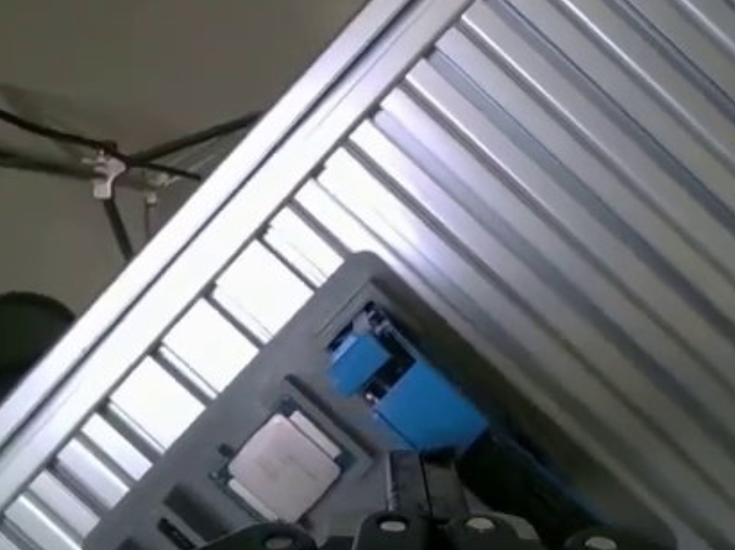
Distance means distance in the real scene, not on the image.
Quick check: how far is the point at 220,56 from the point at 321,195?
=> 86.6 cm
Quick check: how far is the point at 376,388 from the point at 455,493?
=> 8.2 cm
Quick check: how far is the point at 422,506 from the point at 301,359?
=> 21.4 cm
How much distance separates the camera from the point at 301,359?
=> 33.6 cm
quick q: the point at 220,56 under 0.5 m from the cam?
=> Nope
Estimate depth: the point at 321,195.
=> 35.0 cm
